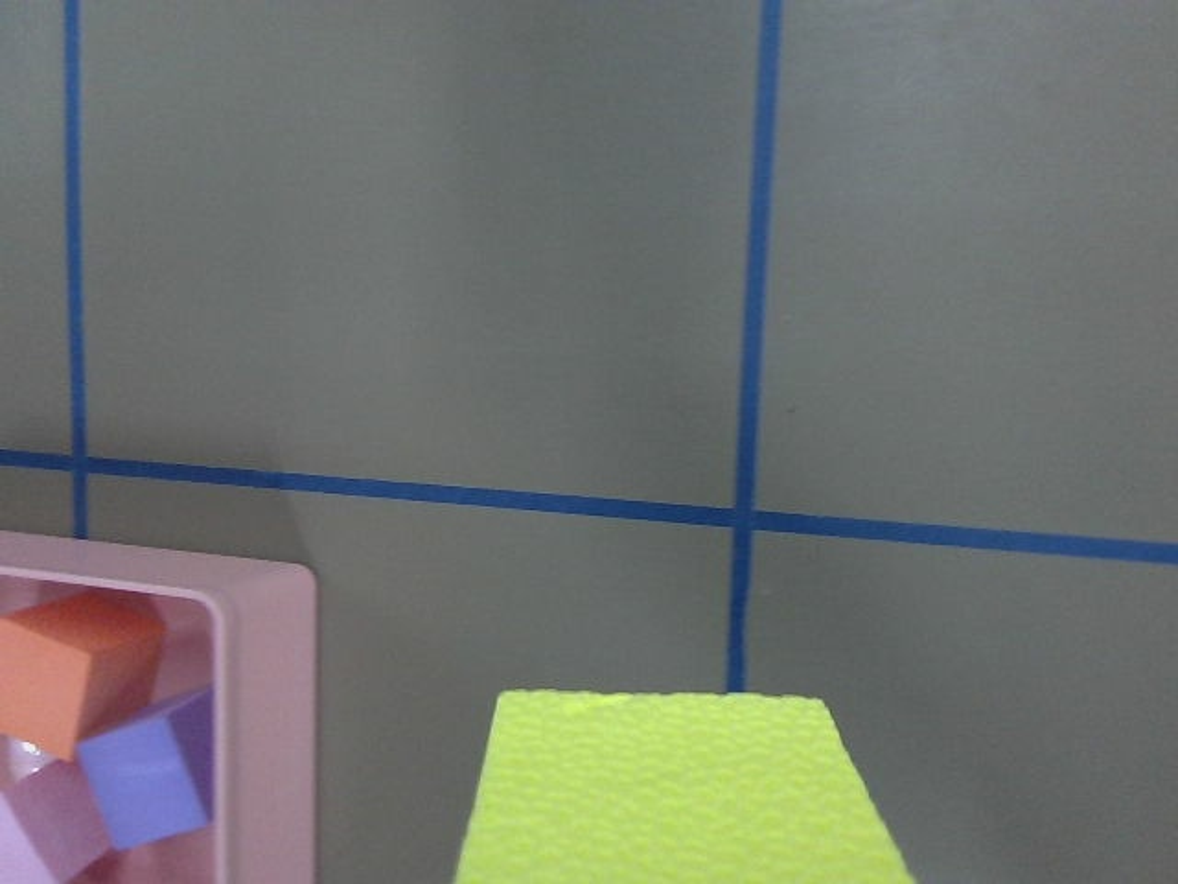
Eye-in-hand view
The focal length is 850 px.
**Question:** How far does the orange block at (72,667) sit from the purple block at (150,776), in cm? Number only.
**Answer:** 7.2

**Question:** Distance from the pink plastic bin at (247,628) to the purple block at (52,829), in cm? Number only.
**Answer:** 20.3

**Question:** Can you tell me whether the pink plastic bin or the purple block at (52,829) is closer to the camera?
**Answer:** pink plastic bin

